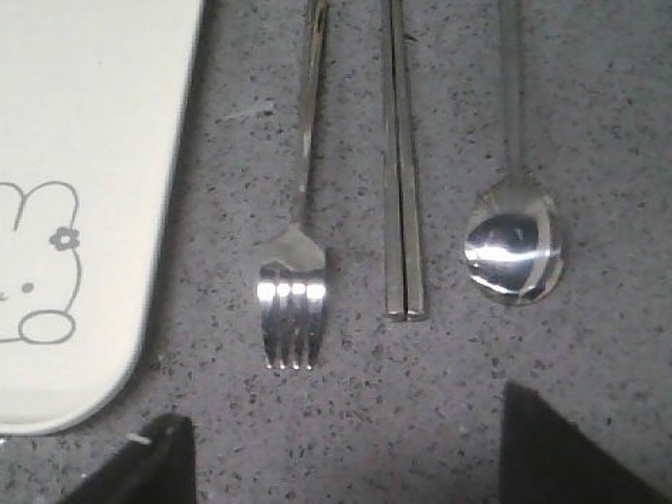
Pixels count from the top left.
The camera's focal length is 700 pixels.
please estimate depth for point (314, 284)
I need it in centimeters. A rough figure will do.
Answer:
Depth: 26 cm.
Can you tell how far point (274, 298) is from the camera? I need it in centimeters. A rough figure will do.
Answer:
The depth is 26 cm.
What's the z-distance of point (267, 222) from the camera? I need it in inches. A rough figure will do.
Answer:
Depth: 11 in.
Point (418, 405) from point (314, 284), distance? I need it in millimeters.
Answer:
59 mm or so.
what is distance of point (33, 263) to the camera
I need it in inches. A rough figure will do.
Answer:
11 in.
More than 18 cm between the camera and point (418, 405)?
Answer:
yes
